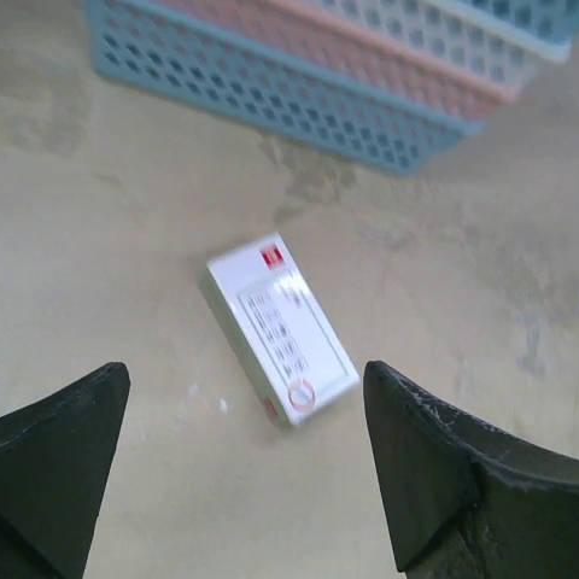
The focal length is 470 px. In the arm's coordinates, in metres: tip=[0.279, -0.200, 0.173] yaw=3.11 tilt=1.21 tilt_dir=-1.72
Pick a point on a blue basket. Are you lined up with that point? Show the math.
Blue basket: pixel (152, 47)
Where the gripper would land if it went straight down: (174, 419)
Error right in the picture ~ -0.039 m
Error up in the picture ~ 0.226 m
Picture right, in the arm's axes = (cos(yaw), sin(yaw)) = (cos(3.11), sin(3.11)) = (-1.000, 0.032)
Picture up, in the arm's axes = (-sin(yaw), cos(yaw)) = (-0.032, -1.000)
Move = error right * picture right + error up * picture up = -0.039 * (-1.000, 0.032) + 0.226 * (-0.032, -1.000) = (0.032, -0.227) m
New position = tip + move = (0.279, -0.200) + (0.032, -0.227) = (0.311, -0.427) m
Distance to move = sqrt(0.032**2 + (-0.227)**2) = 0.229 m
Lined up (within 0.02 m)? 0.229 >= 0.02, so no
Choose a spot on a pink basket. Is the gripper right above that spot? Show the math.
Pink basket: pixel (305, 30)
Where the gripper would land if it went straight down: (174, 419)
Error right in the picture ~ 0.045 m
Error up in the picture ~ 0.213 m
Picture right, in the arm's axes = (cos(yaw), sin(yaw)) = (cos(3.11), sin(3.11)) = (-1.000, 0.032)
Picture up, in the arm's axes = (-sin(yaw), cos(yaw)) = (-0.032, -1.000)
Move = error right * picture right + error up * picture up = 0.045 * (-1.000, 0.032) + 0.213 * (-0.032, -1.000) = (-0.052, -0.212) m
New position = tip + move = (0.279, -0.200) + (-0.052, -0.212) = (0.227, -0.412) m
Distance to move = sqrt((-0.052)**2 + (-0.212)**2) = 0.218 m
Lined up (within 0.02 m)? 0.218 >= 0.02, so no
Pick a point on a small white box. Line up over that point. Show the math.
Small white box: pixel (294, 361)
Where the gripper would land if it went straight down: (174, 419)
Error right in the picture ~ 0.067 m
Error up in the picture ~ 0.034 m
Picture right, in the arm's axes = (cos(yaw), sin(yaw)) = (cos(3.11), sin(3.11)) = (-1.000, 0.032)
Picture up, in the arm's axes = (-sin(yaw), cos(yaw)) = (-0.032, -1.000)
Move = error right * picture right + error up * picture up = 0.067 * (-1.000, 0.032) + 0.034 * (-0.032, -1.000) = (-0.068, -0.032) m
New position = tip + move = (0.279, -0.200) + (-0.068, -0.032) = (0.211, -0.232) m
Distance to move = sqrt((-0.068)**2 + (-0.032)**2) = 0.075 m
Lined up already (within 0.02 m)? 0.075 >= 0.02, so no
